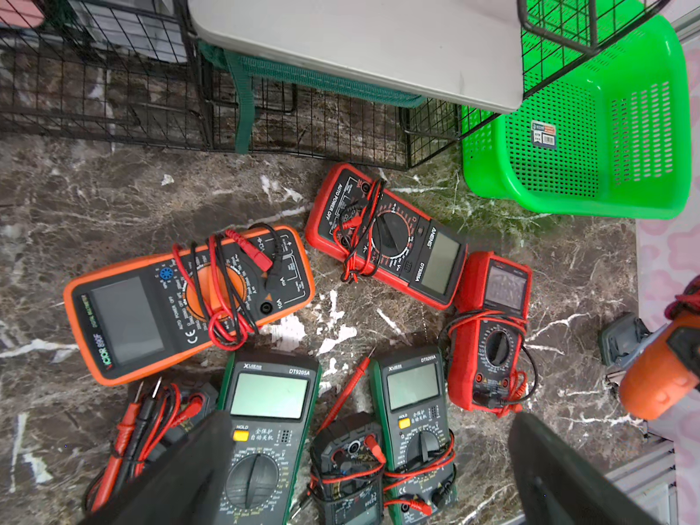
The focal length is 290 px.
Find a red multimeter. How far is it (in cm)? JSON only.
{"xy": [360, 217], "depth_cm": 28.4}
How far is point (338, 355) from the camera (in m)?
0.32
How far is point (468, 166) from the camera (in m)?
0.37
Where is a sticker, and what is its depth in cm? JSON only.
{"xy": [544, 135], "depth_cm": 44.6}
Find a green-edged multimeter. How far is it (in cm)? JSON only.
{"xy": [270, 383], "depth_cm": 26.9}
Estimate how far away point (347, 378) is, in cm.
32.5
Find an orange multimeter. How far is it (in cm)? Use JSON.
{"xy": [136, 316], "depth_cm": 21.9}
